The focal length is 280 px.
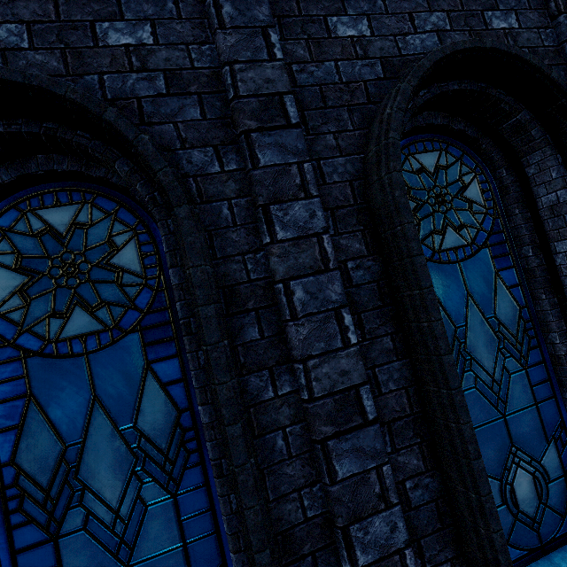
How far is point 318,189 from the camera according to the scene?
6.29 feet

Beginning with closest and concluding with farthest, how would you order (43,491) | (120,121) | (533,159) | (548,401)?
(120,121)
(43,491)
(533,159)
(548,401)

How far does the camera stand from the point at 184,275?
1.63 metres

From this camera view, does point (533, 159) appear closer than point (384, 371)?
No

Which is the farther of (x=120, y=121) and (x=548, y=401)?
(x=548, y=401)

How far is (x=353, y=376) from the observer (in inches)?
68.5

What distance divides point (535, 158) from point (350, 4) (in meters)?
1.92

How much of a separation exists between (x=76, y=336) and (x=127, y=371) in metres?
0.41

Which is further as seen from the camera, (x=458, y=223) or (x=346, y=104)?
(x=458, y=223)

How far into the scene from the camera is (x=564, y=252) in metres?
2.31

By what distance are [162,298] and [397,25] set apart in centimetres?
275

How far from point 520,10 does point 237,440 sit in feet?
13.3

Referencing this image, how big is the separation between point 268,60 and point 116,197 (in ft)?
4.64

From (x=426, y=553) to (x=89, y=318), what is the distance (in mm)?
2639

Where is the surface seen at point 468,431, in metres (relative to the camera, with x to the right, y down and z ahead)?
(1.05, 0.84, 1.61)

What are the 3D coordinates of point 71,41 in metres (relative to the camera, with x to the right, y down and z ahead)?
(-1.30, -1.48, 1.73)

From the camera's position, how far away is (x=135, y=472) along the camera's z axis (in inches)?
73.7

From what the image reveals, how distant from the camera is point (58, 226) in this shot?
6.43 ft

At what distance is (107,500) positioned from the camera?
1824mm

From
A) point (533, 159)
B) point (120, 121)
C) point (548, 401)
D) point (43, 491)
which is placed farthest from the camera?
point (548, 401)

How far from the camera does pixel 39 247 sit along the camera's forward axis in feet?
6.31

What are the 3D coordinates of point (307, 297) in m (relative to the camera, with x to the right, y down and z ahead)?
(0.15, 0.08, 1.75)

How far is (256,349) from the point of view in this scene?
1.72 m
